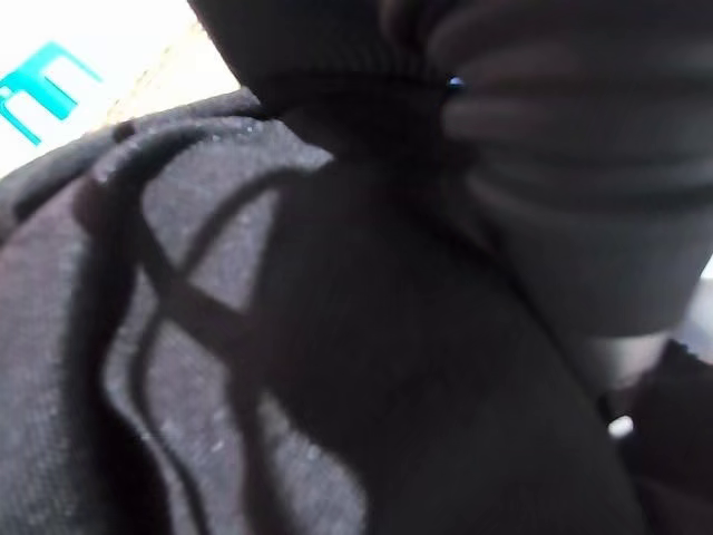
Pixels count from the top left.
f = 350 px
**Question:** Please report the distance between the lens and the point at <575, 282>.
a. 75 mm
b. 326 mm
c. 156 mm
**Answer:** a

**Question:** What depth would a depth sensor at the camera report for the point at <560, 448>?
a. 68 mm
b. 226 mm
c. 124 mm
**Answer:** a

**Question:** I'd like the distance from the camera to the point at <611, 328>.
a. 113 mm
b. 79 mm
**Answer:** b

